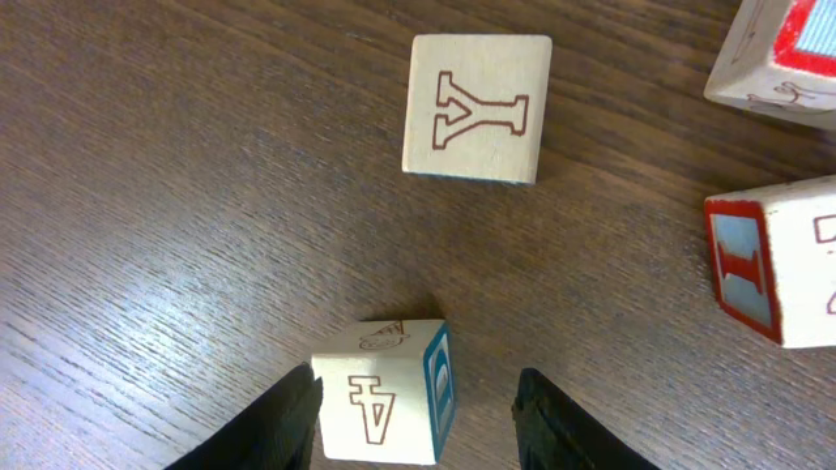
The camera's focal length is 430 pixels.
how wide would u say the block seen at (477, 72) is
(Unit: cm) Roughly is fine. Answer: 3 centimetres.
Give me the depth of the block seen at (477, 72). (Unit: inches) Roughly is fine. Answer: 4 inches.
